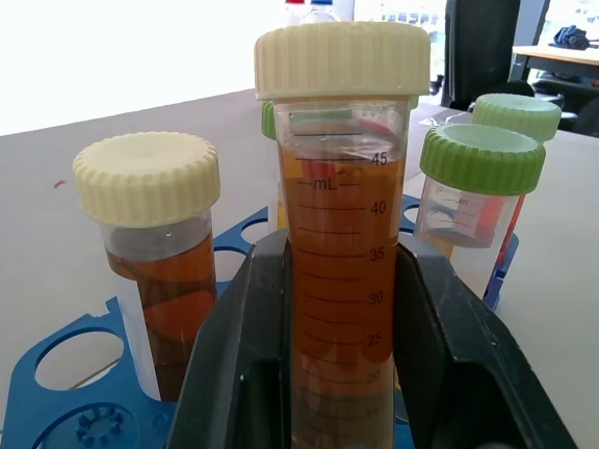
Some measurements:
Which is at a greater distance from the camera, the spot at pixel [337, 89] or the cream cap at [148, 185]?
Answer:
I'd go with the cream cap at [148, 185].
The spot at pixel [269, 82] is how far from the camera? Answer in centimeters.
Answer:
Somewhere near 7.3 centimeters.
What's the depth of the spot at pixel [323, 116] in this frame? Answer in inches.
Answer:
Estimated at 2.8 inches.
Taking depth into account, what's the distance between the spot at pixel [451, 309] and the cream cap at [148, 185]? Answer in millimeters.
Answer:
The distance is about 69 millimeters.
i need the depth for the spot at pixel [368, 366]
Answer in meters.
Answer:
The spot at pixel [368, 366] sits about 0.088 meters away.
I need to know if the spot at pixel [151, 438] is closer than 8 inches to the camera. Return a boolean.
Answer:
True
